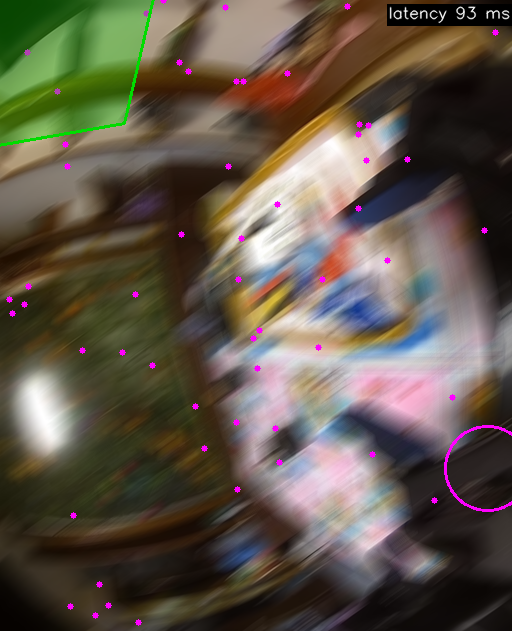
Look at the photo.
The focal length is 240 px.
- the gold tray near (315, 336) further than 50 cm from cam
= No
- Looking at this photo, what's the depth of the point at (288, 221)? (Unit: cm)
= 25.2
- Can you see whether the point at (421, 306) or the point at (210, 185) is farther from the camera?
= point at (210, 185)
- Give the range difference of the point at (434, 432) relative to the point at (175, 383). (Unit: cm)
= -123.7
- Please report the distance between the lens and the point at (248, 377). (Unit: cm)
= 59.6
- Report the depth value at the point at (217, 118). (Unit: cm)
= 102.6
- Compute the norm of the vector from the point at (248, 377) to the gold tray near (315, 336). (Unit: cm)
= 32.9
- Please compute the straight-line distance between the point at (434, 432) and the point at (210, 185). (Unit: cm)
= 174.8
